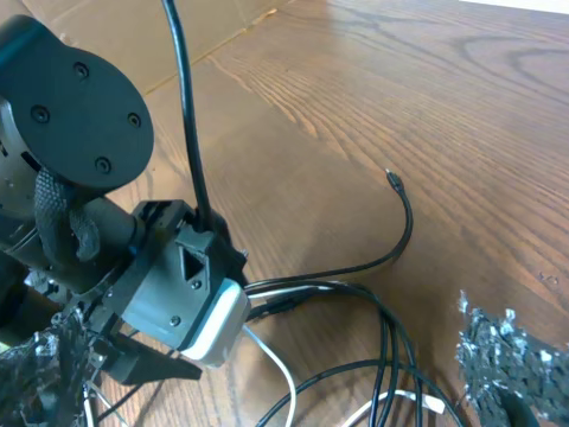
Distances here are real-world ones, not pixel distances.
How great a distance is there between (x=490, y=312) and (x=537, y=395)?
0.26 m

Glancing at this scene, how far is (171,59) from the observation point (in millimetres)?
877

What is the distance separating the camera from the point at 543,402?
0.07 metres

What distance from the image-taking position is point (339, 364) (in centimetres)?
32.1

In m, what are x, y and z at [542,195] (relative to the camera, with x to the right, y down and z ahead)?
(0.232, -0.017, 0.355)

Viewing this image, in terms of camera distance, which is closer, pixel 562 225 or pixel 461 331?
pixel 461 331

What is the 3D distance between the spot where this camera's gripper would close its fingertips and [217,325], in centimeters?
9.0

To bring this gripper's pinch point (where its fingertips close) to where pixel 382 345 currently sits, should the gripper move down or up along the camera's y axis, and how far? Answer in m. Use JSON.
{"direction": "down", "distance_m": 0.071}

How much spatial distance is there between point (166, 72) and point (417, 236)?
0.74m

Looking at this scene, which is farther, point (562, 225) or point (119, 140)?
point (562, 225)

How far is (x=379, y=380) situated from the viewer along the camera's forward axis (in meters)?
0.29

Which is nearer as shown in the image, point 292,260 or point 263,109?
point 292,260

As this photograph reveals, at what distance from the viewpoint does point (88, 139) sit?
14.9 cm

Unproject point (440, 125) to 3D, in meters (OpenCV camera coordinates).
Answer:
(0.183, -0.104, 0.461)

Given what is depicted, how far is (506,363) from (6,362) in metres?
0.10

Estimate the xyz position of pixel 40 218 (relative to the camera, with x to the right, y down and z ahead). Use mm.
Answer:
(-102, 2, 155)

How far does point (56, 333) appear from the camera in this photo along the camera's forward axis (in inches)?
3.20

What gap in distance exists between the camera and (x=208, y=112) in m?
0.71

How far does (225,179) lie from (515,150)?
1.154 feet

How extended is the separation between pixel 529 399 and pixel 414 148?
404 millimetres

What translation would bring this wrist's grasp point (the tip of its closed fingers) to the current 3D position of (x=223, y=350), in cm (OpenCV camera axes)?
(-2.5, 3.2, 9.0)

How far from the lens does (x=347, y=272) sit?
375 millimetres

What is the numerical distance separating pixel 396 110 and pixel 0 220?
0.46 meters

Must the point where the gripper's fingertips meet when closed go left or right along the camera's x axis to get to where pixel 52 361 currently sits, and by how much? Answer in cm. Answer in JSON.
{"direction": "left", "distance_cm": 4.5}

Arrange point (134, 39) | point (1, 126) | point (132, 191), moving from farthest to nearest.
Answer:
point (134, 39), point (132, 191), point (1, 126)

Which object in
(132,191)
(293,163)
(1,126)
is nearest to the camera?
(1,126)

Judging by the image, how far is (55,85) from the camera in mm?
142
